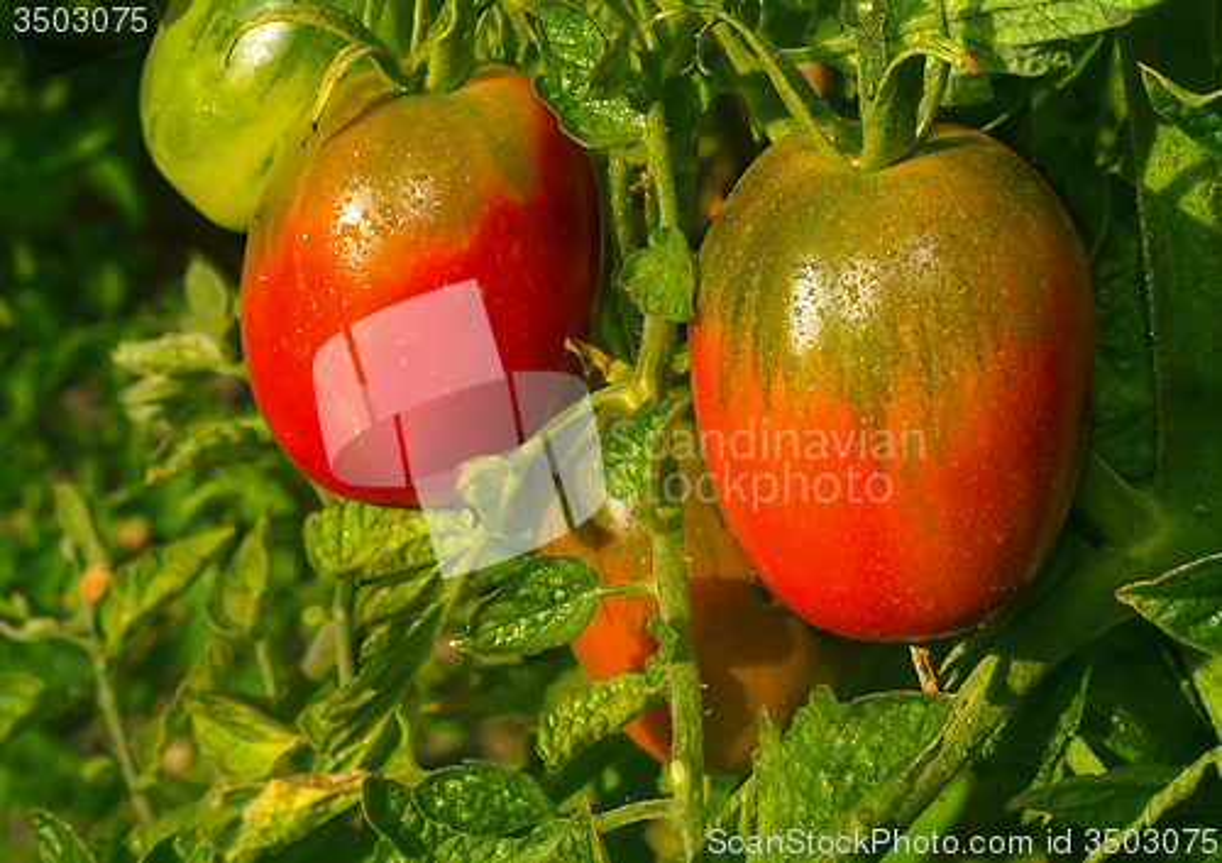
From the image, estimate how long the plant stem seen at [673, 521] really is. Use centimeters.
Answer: 13.1
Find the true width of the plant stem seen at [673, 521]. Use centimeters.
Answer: 0.5
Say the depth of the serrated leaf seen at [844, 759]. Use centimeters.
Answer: 26.8
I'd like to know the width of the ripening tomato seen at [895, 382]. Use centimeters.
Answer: 5.7
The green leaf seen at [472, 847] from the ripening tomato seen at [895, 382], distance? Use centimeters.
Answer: 10.3
